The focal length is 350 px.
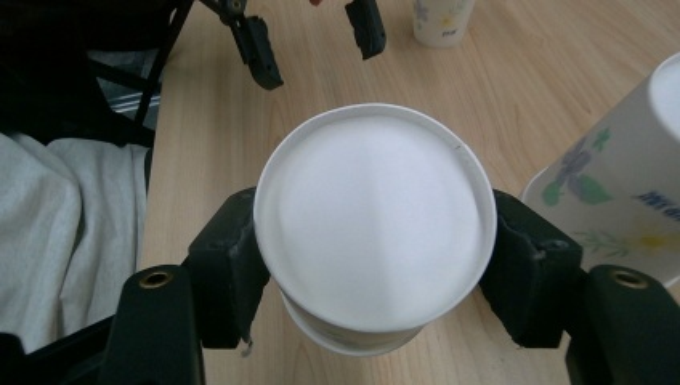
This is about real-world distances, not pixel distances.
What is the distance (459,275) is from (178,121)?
354 millimetres

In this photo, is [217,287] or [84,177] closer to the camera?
[217,287]

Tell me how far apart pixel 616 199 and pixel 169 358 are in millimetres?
142

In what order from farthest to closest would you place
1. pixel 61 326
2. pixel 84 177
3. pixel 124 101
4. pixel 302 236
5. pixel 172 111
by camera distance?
pixel 124 101 → pixel 172 111 → pixel 84 177 → pixel 61 326 → pixel 302 236

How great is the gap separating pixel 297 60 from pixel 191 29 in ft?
0.511

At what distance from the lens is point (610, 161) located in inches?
4.67

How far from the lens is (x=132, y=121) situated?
42.9 cm

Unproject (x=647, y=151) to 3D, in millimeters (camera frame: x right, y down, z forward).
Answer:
(94, -12, 106)

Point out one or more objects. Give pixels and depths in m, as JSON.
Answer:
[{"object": "single upright cup", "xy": [443, 20], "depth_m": 0.337}, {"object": "upside-down white paper cup", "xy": [372, 217], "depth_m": 0.082}]

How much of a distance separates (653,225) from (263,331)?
8.91 inches

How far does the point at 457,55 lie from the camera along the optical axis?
36.3 cm

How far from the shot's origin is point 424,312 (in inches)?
2.84

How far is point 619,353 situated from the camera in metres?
0.052

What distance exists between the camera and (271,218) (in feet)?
0.271

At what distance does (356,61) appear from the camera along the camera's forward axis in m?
0.373

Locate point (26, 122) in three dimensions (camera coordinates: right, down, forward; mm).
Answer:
(-311, -69, 345)

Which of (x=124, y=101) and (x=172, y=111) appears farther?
(x=124, y=101)

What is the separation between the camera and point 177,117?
361 mm
